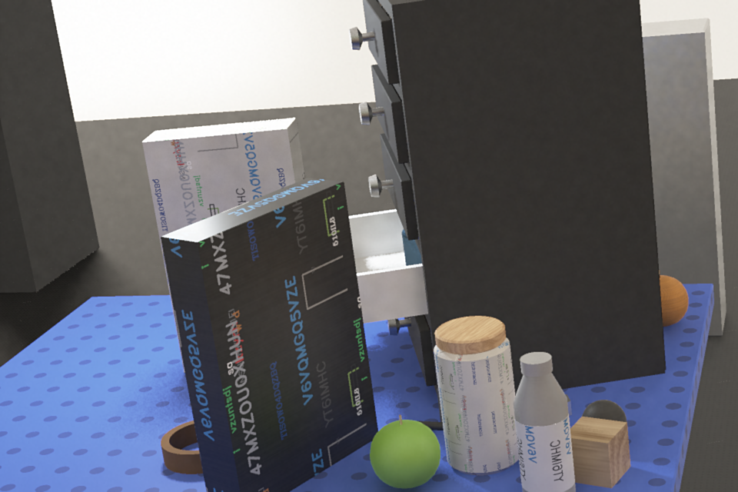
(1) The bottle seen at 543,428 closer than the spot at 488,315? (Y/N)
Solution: Y
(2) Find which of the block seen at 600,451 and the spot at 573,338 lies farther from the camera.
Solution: Farther: the spot at 573,338
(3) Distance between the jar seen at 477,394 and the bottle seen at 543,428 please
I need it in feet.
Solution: Looks like 0.3 feet.
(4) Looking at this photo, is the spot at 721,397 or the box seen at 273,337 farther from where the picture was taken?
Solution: The spot at 721,397 is the farther one.
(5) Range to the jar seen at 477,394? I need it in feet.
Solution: Roughly 4.7 feet from the viewpoint.
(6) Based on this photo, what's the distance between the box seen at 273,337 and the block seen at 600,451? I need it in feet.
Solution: Estimated: 1.1 feet.
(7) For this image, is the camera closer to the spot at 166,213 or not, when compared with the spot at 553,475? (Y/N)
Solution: N
